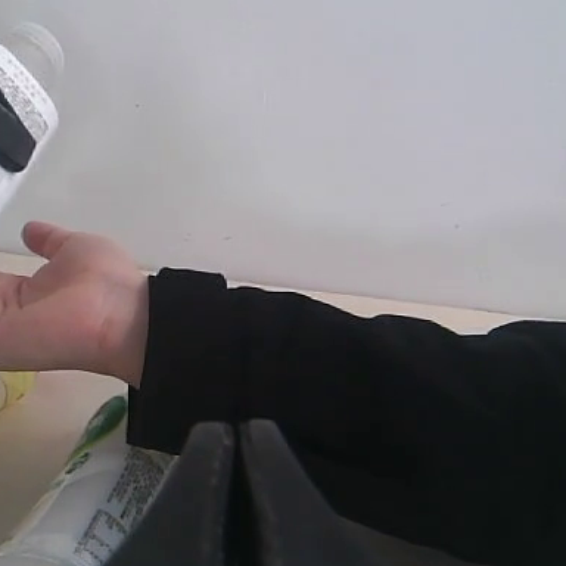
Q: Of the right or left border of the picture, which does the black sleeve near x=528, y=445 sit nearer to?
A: right
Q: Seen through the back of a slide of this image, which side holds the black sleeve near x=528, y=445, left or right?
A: left
